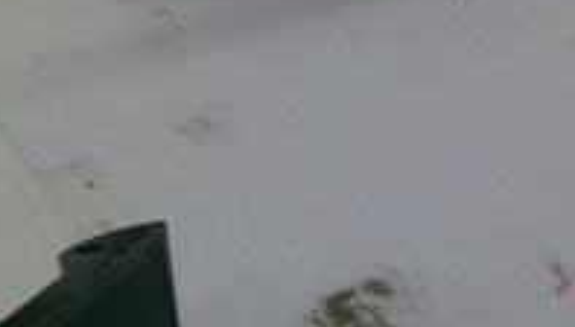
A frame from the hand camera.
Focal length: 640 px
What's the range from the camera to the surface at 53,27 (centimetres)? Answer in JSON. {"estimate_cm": 21.8}
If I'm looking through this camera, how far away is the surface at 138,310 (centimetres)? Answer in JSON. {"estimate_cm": 8.6}
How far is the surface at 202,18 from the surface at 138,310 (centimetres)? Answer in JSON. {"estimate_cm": 15.6}
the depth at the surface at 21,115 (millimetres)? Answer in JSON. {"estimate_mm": 190}
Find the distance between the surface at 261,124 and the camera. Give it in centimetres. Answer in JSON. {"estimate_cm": 19.3}
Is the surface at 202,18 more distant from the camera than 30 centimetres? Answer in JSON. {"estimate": false}
